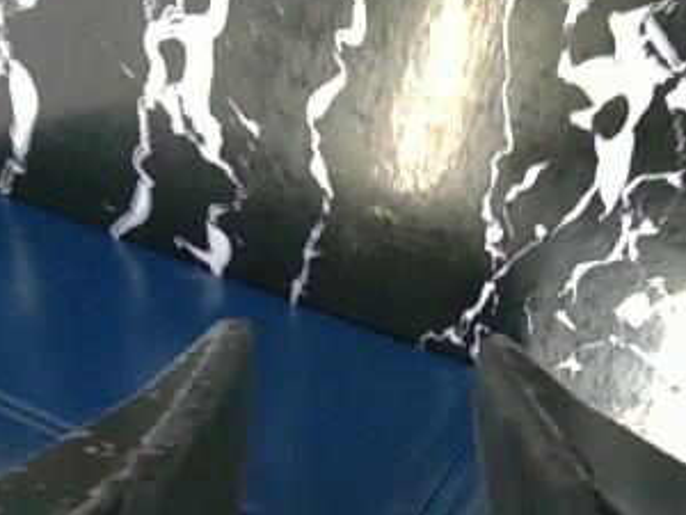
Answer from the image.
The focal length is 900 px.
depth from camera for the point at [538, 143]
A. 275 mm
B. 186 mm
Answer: B
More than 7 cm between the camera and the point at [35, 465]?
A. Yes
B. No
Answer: A
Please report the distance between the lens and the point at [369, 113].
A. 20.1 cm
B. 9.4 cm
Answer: A
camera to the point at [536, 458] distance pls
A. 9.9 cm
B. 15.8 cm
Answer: A
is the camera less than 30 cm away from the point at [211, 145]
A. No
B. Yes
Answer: B
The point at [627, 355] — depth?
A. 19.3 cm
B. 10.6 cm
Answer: A
